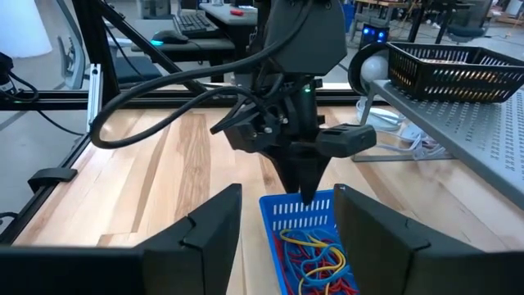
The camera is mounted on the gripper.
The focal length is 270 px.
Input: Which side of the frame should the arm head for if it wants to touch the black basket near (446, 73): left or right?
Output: right
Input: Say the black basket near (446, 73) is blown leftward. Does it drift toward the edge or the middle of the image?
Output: the middle
